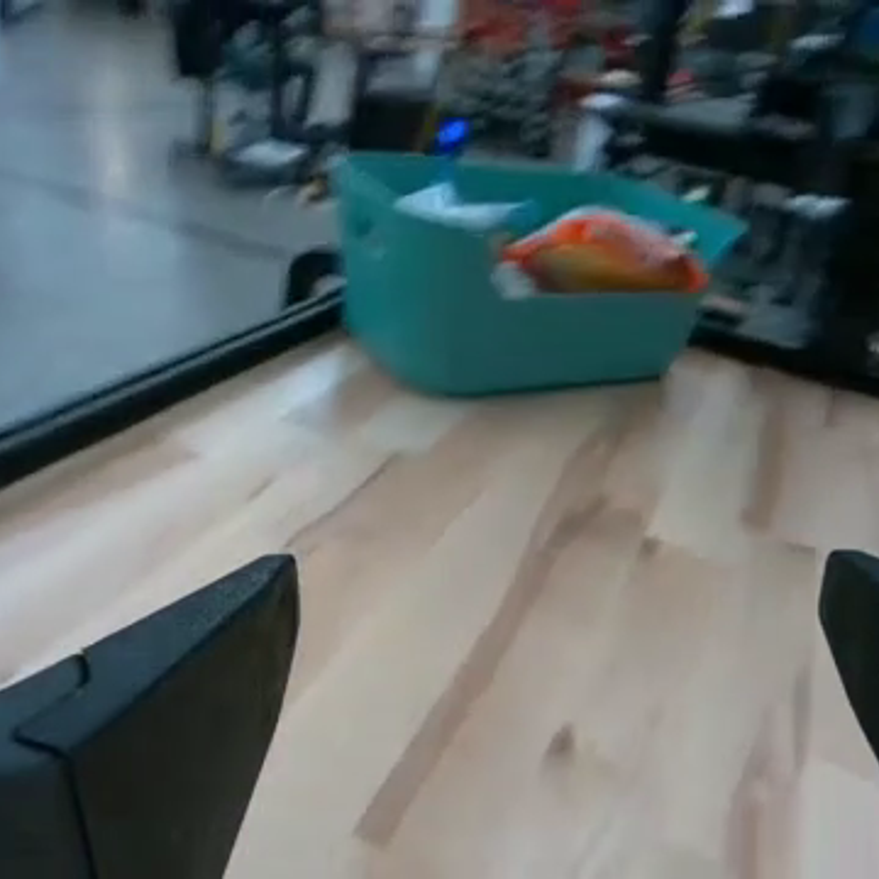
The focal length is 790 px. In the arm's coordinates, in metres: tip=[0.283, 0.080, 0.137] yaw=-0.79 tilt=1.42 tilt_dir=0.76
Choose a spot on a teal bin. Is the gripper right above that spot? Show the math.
Teal bin: at (470, 343)
Spot straight below the gripper: below the image
Gap right in the image ≈ -0.006 m
Gap up in the image ≈ 0.378 m
Image right, in the arm's axes = (cos(yaw), sin(yaw)) = (cos(-0.79), sin(-0.79)) = (0.704, -0.710)
Image up, in the arm's axes = (-sin(yaw), cos(yaw)) = (0.710, 0.704)
Move = gap right × image right + gap up × image up = -0.006 × (0.704, -0.710) + 0.378 × (0.710, 0.704) = (0.264, 0.270) m
Target = tip + move = (0.283, 0.080) + (0.264, 0.270) = (0.547, 0.350) m
Length of the move = √(0.264² + 0.270²) = 0.378 m
Lined up (within 0.02 m)? 0.378 ≥ 0.02, so no
